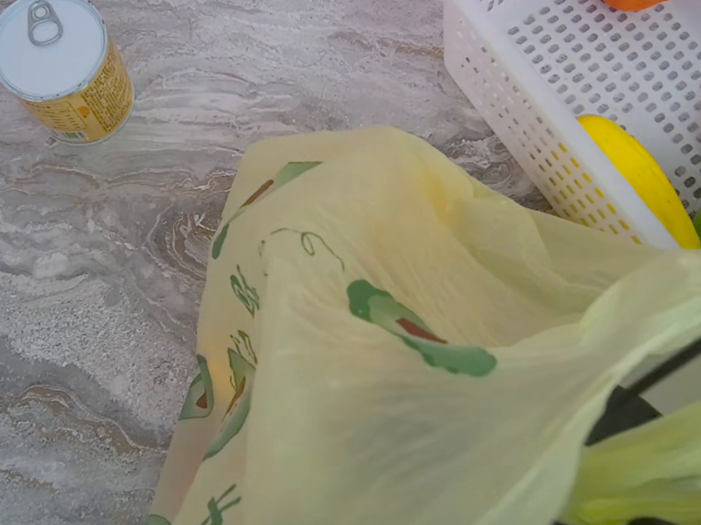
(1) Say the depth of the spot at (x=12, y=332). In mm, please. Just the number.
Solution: 317
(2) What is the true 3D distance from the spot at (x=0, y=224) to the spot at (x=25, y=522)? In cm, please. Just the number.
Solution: 18.5
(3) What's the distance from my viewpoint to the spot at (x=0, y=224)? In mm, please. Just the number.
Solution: 331
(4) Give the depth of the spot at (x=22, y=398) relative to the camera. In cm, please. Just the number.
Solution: 30.8
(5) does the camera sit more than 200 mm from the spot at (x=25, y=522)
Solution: yes
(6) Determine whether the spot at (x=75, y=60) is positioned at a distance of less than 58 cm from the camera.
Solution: yes
